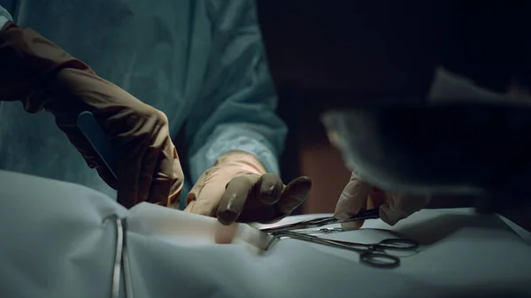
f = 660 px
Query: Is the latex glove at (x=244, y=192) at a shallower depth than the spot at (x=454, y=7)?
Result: no
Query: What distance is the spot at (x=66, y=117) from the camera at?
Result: 61.1 cm
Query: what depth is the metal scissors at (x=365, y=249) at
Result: 61.0 cm
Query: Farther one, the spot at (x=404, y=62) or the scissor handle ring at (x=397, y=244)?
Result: the scissor handle ring at (x=397, y=244)
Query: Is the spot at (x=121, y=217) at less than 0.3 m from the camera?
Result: no
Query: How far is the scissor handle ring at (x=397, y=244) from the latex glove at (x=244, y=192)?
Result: 15.8 cm
